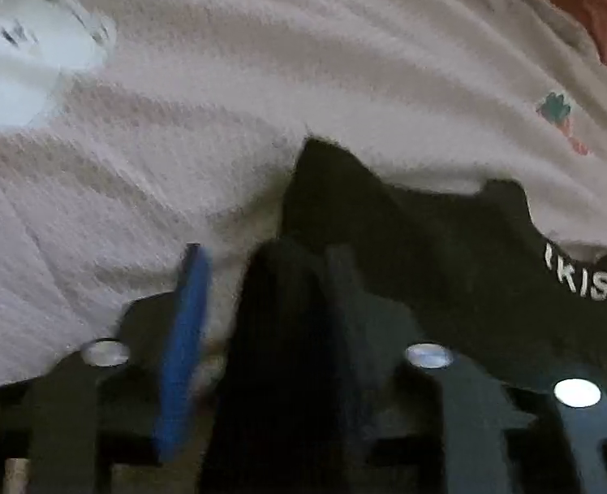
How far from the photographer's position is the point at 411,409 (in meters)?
0.074

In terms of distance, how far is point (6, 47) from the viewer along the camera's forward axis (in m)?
0.143

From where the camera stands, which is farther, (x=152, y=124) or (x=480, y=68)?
(x=480, y=68)

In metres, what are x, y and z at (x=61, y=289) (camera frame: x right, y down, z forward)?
(-0.068, 0.015, 0.131)

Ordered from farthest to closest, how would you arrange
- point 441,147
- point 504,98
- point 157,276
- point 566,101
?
point 566,101 → point 504,98 → point 441,147 → point 157,276

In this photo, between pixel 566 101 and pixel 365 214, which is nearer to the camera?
pixel 365 214

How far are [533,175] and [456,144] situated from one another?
0.074m

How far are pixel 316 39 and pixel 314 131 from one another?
5.4cm

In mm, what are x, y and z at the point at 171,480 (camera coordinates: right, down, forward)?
(-35, 68, 127)

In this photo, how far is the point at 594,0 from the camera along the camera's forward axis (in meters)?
0.411

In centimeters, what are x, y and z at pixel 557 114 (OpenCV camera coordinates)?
(22.2, -10.3, 38.2)

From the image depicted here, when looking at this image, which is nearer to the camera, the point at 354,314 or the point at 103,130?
the point at 354,314

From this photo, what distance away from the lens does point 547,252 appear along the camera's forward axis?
10.81 inches

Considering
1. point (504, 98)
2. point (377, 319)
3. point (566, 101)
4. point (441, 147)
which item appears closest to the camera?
point (377, 319)

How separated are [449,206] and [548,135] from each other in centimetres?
16.8

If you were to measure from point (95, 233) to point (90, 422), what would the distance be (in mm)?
90

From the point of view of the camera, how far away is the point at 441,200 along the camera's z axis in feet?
0.751

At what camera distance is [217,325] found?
0.503 ft

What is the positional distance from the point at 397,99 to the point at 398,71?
0.060ft

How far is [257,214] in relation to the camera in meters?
0.182

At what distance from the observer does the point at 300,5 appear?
0.238m

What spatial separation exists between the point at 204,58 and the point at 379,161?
0.093 m

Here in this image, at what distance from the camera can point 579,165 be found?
1.170ft
